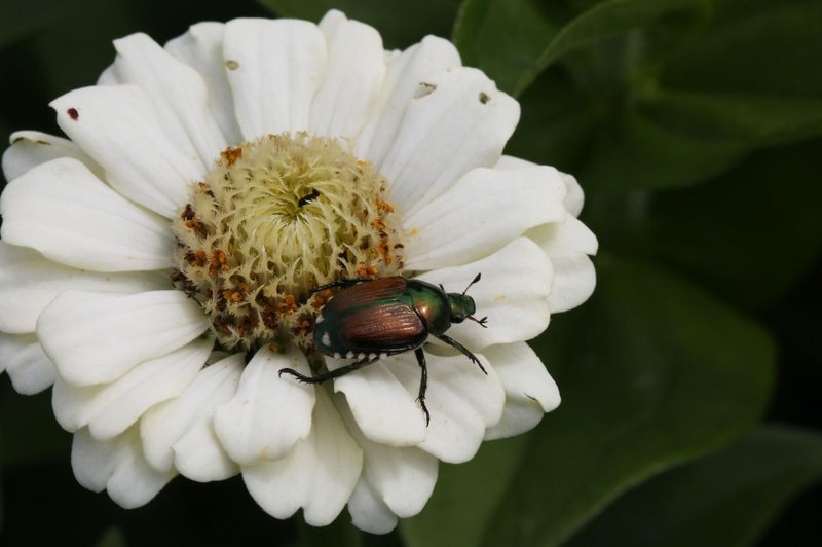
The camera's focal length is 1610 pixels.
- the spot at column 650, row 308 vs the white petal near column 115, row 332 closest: white petal near column 115, row 332
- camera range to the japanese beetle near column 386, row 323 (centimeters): 10.8
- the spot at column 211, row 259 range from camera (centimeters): 11.5
